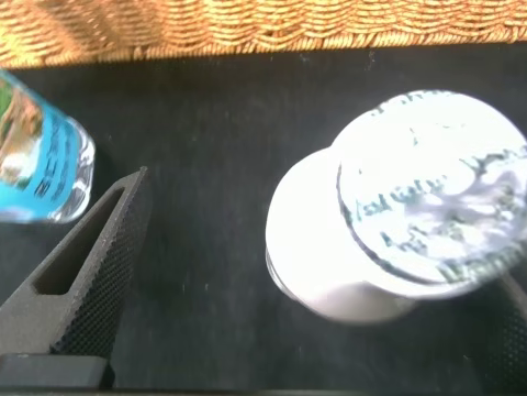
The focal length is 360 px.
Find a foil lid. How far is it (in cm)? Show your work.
Location: (440, 183)
Endpoints: (431, 91), (449, 283)
Size in pixels = sqrt((449 - 431)^2 + (283 - 91)^2) = 193 px
Real size ≈ 3.1 cm
Depth = focal length * real size / size in pixels = 360 * 3.1 / 193 = 5.8 cm
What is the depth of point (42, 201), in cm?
16.8
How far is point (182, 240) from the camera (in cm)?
18.9
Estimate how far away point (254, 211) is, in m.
0.19
